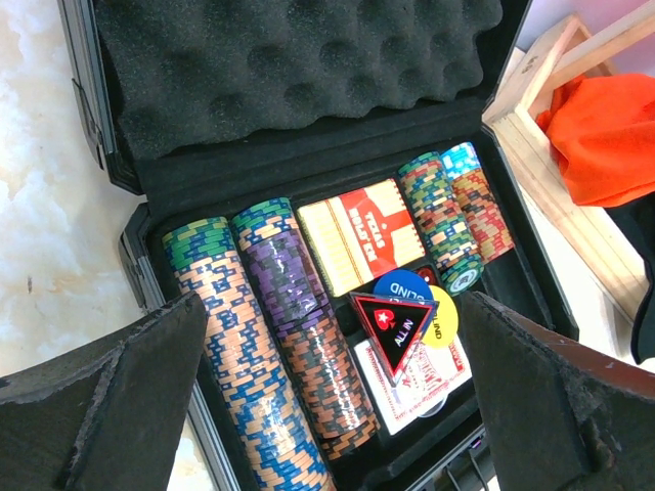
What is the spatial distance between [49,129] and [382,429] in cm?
28.0

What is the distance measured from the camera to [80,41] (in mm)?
182

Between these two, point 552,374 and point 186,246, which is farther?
point 186,246

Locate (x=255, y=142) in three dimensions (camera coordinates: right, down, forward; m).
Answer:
(-0.043, -0.062, 0.265)

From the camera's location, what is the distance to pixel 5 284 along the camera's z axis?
9.18 inches

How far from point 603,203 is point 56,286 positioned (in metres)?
0.428

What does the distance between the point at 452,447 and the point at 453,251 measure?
141mm

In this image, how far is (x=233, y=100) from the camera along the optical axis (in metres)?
0.248

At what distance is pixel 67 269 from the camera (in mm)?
249

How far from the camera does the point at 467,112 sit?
0.358 meters

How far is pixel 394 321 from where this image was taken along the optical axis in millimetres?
306

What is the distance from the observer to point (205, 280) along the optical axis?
0.787ft

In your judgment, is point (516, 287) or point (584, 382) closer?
point (584, 382)

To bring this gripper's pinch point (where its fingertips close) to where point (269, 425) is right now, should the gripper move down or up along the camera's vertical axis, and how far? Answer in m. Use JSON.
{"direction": "down", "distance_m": 0.077}

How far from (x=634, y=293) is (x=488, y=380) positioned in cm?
47.0

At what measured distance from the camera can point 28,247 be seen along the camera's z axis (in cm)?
24.2

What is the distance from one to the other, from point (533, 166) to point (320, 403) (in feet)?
1.089

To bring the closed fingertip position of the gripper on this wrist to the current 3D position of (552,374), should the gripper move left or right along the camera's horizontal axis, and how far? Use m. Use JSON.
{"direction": "right", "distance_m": 0.043}

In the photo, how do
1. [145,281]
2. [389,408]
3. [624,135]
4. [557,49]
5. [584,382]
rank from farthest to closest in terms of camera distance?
[557,49] > [624,135] > [389,408] > [145,281] > [584,382]

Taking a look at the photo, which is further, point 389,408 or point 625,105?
point 625,105

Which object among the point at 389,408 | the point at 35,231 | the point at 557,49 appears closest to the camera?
the point at 35,231

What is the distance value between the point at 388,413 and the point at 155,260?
18.1 centimetres

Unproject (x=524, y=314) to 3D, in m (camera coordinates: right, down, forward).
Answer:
(0.180, 0.063, 0.399)

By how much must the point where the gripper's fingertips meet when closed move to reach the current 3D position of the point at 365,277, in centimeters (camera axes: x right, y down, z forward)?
(2.5, 0.3, 16.4)

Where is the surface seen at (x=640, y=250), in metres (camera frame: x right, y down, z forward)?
(0.372, 0.006, 0.516)

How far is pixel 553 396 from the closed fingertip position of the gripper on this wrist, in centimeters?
7.7

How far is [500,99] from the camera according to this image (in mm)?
463
